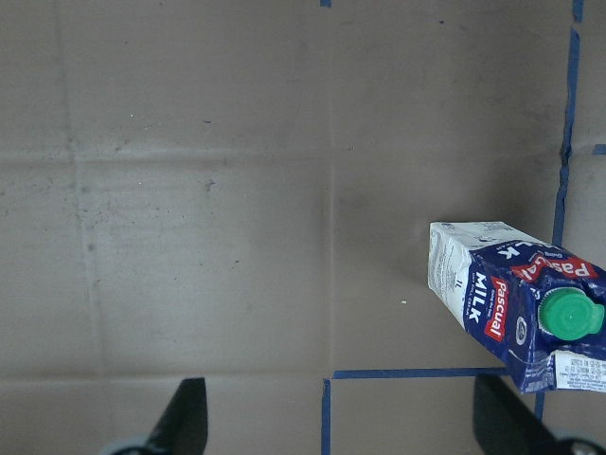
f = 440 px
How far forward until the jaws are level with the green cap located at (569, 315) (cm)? ~10.6 cm
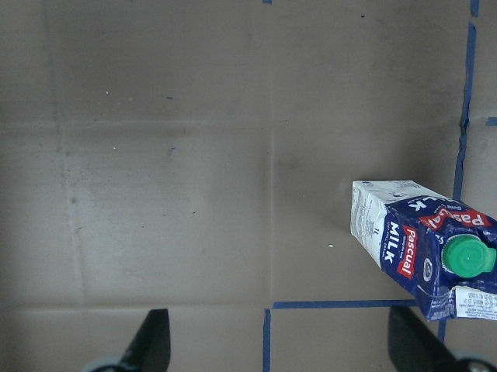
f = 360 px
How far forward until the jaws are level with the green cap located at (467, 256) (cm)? ~10.5 cm
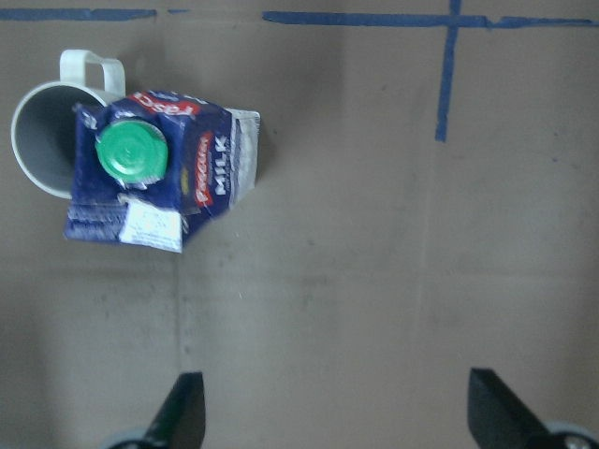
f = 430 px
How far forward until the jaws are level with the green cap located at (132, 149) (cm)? ~4.4 cm
